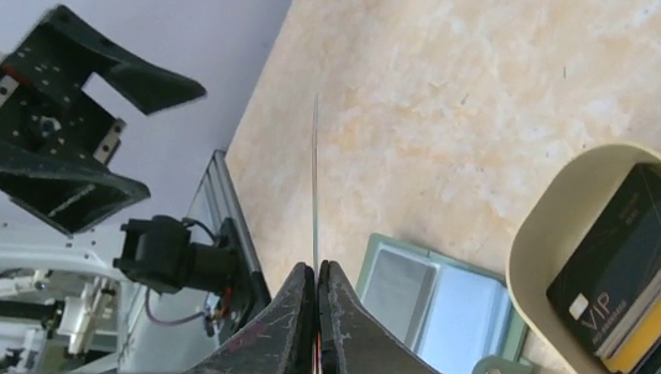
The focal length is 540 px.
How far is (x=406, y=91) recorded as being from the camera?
1.637ft

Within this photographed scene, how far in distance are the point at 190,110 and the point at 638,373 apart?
82.6cm

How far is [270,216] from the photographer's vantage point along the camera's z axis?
698 millimetres

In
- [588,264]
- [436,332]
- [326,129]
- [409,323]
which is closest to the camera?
[588,264]

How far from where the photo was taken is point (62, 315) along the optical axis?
1.57 meters

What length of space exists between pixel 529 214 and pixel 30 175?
0.29 meters

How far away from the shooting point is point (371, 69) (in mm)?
565

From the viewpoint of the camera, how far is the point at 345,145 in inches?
22.50

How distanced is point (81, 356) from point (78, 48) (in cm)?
146.0

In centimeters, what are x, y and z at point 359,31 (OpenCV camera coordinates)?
(3.3, -17.7, 61.6)

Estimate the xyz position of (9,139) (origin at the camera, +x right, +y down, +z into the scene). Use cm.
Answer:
(-22.1, -3.3, 36.8)

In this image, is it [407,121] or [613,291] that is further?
[407,121]

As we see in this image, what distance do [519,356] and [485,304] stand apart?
0.04 meters

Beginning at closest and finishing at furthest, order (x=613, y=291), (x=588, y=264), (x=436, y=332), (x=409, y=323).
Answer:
(x=613, y=291) < (x=588, y=264) < (x=436, y=332) < (x=409, y=323)

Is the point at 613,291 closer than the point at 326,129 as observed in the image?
Yes

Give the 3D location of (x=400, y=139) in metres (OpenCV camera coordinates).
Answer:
(0.063, -0.043, 0.486)

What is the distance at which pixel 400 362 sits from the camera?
80mm

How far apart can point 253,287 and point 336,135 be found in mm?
221

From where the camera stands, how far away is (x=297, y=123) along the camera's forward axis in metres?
0.70

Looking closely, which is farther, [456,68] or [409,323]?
[456,68]

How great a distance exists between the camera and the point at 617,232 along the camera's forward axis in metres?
0.26

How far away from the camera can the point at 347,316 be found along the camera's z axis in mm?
101

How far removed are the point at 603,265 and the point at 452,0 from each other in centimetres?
29.7
